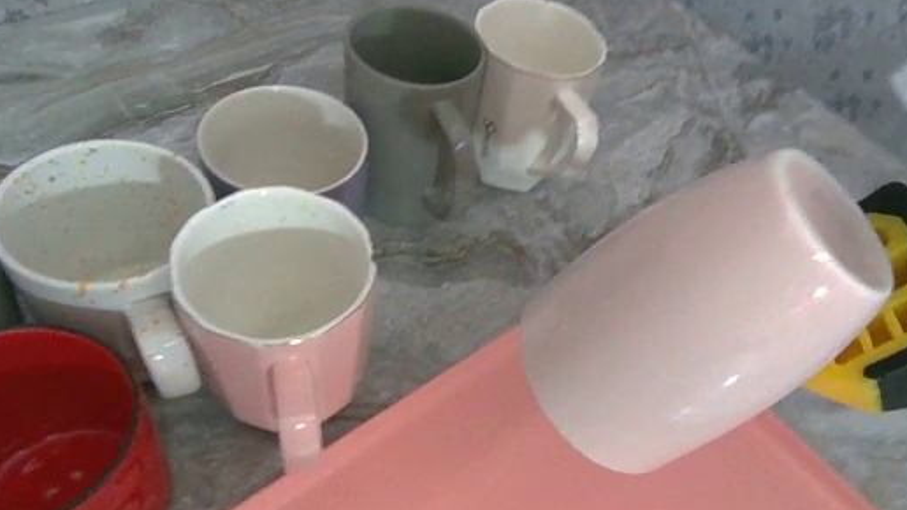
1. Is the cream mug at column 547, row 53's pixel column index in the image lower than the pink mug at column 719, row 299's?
Yes.
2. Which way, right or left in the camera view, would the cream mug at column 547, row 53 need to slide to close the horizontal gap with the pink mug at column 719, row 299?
Right.
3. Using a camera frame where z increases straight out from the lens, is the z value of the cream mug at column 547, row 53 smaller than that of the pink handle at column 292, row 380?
No.
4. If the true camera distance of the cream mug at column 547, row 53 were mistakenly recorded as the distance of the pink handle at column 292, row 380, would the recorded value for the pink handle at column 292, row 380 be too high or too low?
Too high.
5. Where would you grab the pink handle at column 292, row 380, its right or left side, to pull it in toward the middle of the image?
Right.
